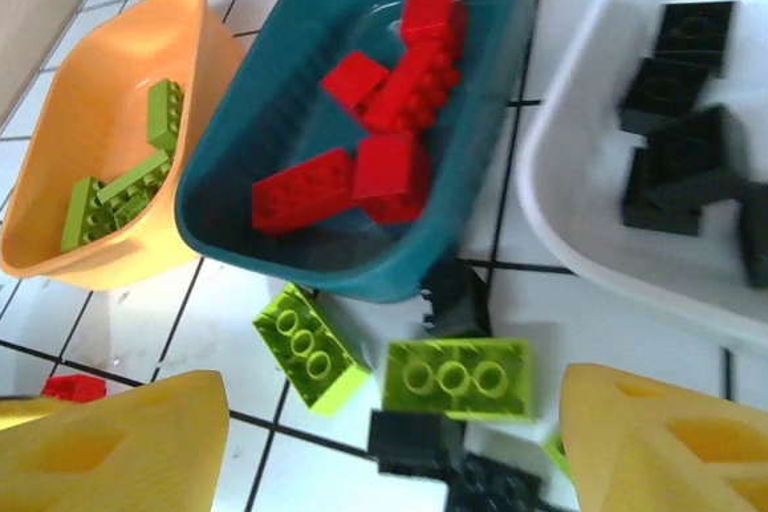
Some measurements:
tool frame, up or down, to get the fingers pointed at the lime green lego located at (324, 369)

Down.

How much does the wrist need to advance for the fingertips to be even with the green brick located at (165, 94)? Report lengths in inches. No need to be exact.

13 in.

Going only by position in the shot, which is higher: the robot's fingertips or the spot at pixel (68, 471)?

The robot's fingertips.

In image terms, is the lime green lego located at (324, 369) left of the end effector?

Yep.

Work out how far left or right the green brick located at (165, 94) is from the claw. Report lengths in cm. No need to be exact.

Left 17 cm.

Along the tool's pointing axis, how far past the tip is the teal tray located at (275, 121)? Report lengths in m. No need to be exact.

0.26 m.

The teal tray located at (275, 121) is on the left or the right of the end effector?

Left.

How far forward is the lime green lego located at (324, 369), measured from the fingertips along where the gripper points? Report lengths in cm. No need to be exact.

13 cm.

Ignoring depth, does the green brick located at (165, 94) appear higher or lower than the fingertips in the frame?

Higher.

